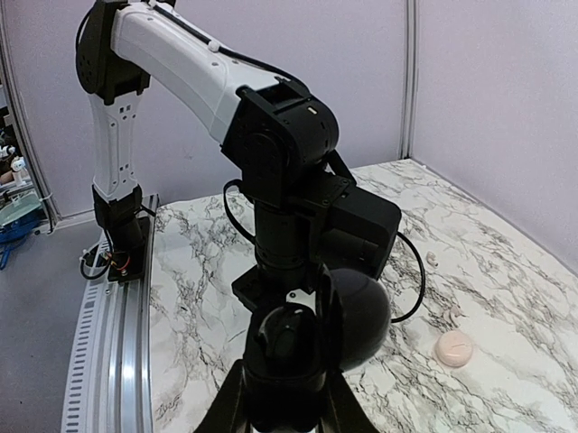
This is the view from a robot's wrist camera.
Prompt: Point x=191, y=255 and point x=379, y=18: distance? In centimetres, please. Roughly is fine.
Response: My estimate is 75 centimeters.

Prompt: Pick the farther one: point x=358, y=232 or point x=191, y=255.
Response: Point x=191, y=255, I'd say.

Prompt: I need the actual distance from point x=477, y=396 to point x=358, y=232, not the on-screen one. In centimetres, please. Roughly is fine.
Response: approx 26 centimeters

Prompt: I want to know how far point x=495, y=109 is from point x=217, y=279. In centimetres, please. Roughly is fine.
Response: Just about 67 centimeters.

